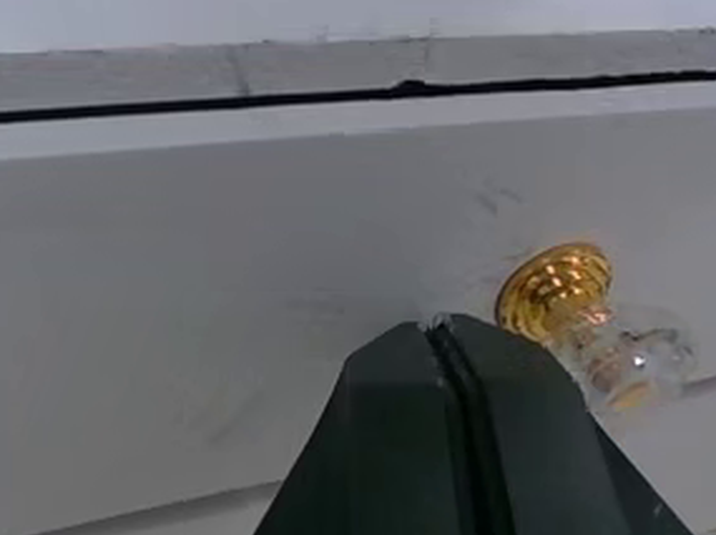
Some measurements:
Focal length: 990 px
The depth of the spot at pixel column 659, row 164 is 10.4 cm.
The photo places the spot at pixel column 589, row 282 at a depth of 10.6 cm.
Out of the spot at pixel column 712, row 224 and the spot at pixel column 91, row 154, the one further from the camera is the spot at pixel column 712, row 224.
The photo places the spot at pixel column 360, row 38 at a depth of 8.3 cm.
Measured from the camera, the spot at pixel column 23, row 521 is 9.8 cm away.
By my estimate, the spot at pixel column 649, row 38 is 9.8 cm from the camera.
